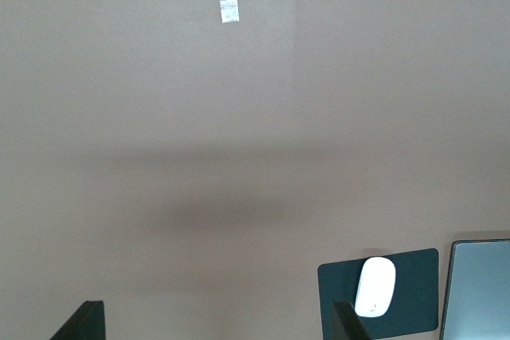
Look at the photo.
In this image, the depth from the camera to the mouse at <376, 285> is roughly 25 in.
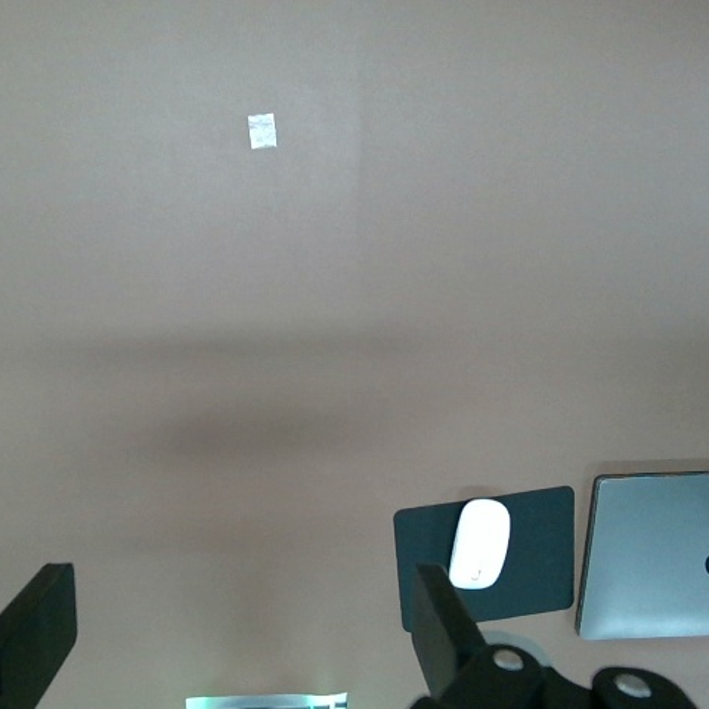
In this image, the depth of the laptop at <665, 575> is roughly 26 in.
